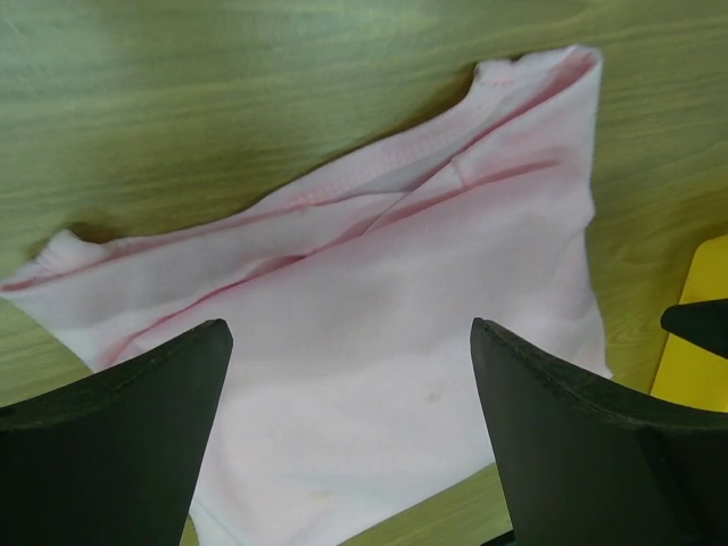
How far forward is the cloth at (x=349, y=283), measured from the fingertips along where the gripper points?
1.3 in
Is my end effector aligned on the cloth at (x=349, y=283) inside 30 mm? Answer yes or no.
yes
